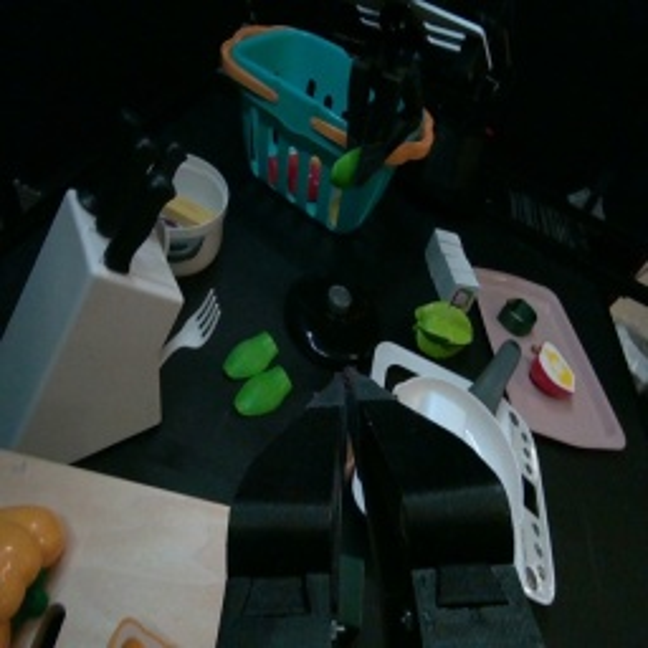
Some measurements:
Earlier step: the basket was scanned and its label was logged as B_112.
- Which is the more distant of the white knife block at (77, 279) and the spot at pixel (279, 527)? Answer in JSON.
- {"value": "white knife block at (77, 279)"}
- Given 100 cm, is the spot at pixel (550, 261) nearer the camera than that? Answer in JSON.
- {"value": true}
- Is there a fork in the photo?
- Yes, there is a fork.
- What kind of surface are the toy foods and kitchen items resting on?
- They are on a dark, black tabletop.
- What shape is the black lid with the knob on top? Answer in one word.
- Round
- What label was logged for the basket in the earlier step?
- B_112
